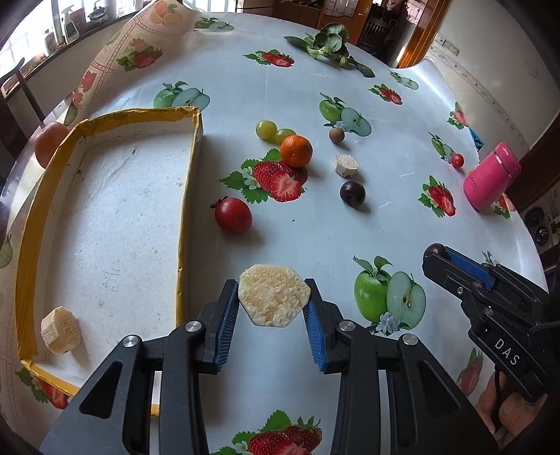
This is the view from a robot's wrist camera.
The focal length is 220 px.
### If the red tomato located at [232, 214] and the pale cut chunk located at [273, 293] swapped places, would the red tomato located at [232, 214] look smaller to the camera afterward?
No.

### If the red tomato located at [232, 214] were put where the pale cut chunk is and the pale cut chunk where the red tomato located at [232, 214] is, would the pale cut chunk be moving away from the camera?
Yes.

